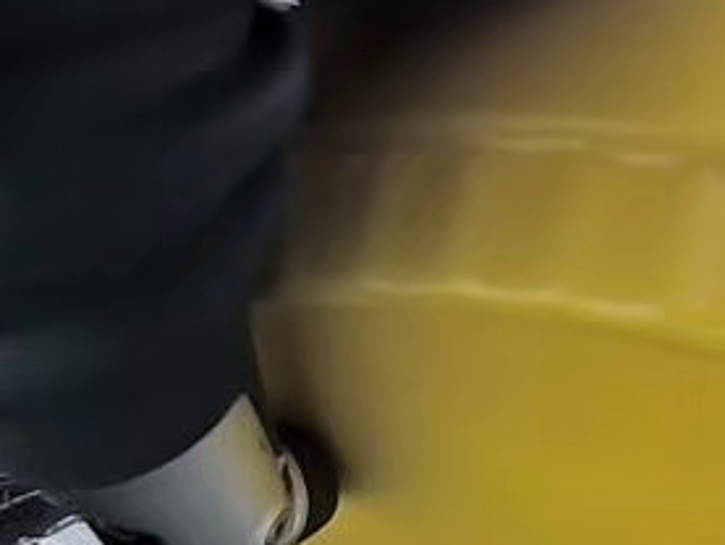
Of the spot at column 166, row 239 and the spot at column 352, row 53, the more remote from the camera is the spot at column 352, row 53.
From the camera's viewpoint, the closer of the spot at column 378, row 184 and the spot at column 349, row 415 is the spot at column 378, row 184.
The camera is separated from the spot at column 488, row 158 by 77 mm.
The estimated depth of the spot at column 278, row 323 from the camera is 98 mm.
